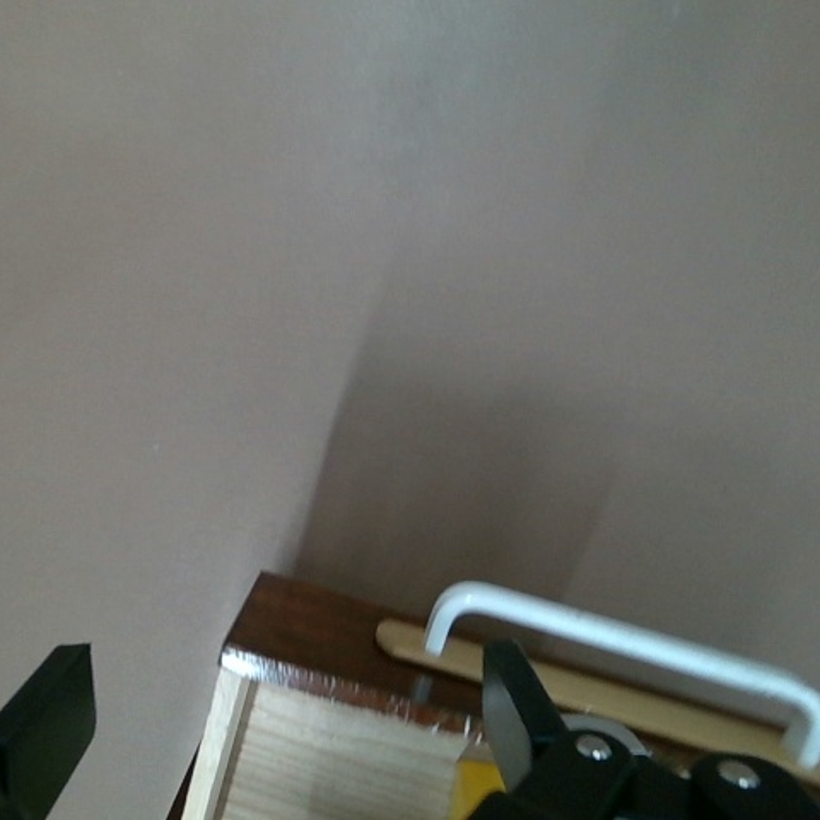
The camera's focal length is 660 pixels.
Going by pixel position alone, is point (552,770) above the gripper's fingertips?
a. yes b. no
b.
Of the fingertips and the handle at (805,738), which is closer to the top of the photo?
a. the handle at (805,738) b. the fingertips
b.
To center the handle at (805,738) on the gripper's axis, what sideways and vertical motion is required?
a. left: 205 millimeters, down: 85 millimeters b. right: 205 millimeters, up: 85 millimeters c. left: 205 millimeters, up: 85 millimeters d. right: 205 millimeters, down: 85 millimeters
d.
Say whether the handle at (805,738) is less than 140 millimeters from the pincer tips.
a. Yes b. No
b.
